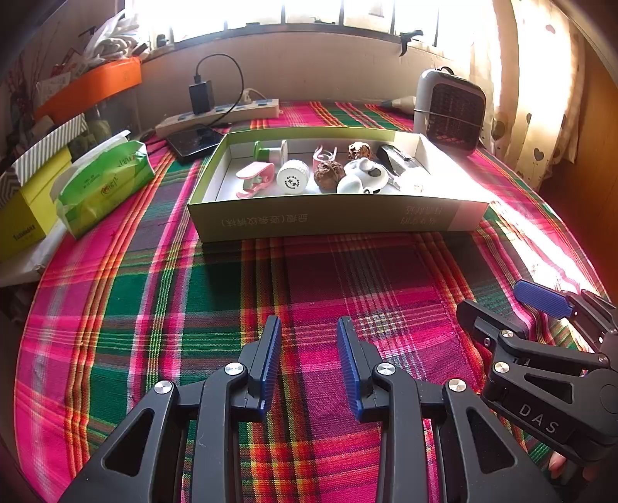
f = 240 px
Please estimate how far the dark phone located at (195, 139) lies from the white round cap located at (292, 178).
0.225 m

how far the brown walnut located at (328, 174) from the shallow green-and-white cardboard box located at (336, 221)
0.057 m

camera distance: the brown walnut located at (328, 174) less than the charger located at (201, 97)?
yes

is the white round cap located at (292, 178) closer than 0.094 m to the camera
no

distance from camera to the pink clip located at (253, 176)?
0.184 m

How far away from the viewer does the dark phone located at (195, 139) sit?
0.300 m

